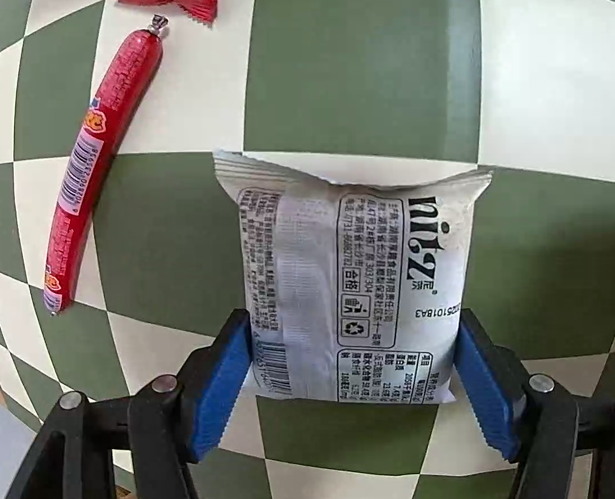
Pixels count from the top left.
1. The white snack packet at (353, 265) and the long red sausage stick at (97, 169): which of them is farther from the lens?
The long red sausage stick sits farther back.
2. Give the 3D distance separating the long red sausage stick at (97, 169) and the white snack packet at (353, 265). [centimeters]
roughly 11 centimeters
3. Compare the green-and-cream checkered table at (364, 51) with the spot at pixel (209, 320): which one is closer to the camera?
The green-and-cream checkered table at (364, 51).
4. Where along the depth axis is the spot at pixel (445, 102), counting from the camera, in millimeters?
The depth is 90 millimeters.
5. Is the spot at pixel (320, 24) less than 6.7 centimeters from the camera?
no
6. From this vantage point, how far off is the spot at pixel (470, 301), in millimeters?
The camera is 107 millimeters from the spot at pixel (470, 301).
